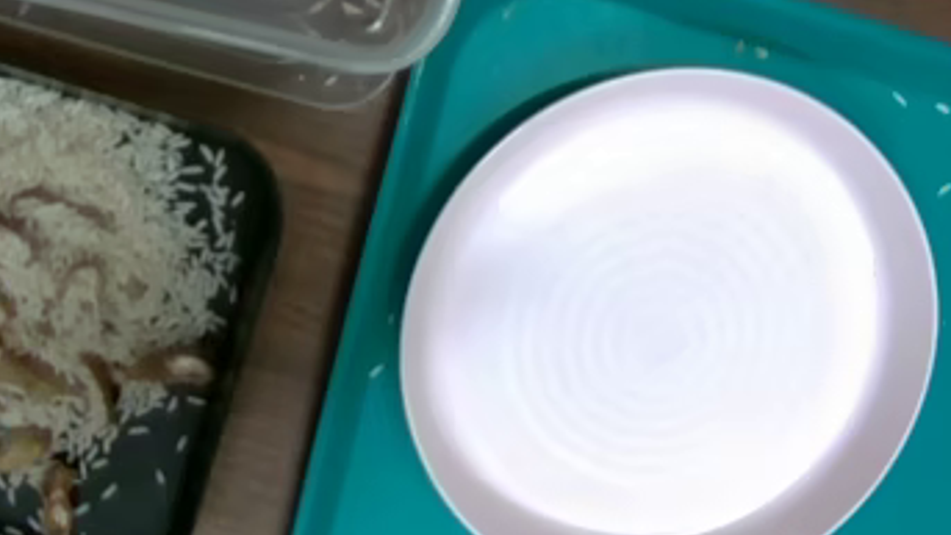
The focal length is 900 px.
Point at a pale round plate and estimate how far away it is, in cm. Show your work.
Pixel: (666, 347)
Opposite edges: (403, 335), (935, 335)
Size in pixels = 935 - 403 = 532 px
Actual size ≈ 18.6 cm
Distance from the camera = focal length × actual size / size in pixels = 900 × 18.6 / 532 = 31.5 cm
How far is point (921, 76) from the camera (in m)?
0.310
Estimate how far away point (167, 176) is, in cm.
29.2
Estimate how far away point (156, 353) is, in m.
0.303
